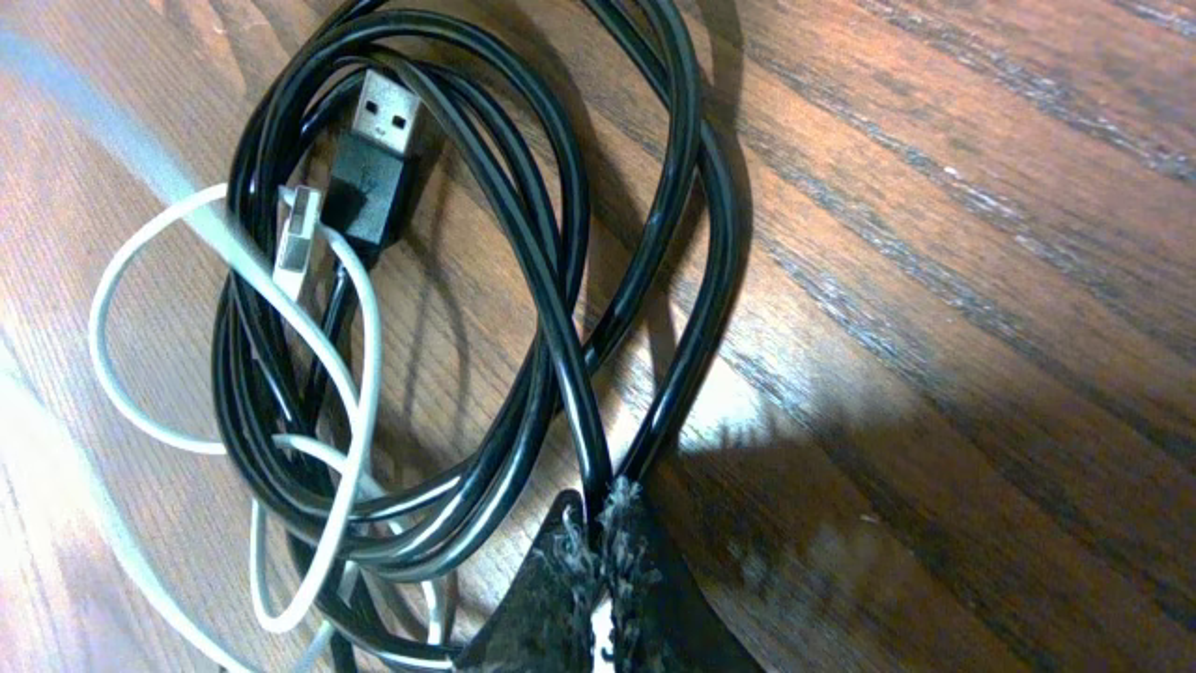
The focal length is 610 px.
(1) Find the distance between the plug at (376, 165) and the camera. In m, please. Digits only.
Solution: 0.118
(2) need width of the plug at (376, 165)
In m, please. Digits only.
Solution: 0.016
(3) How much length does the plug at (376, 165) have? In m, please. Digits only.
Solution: 0.034
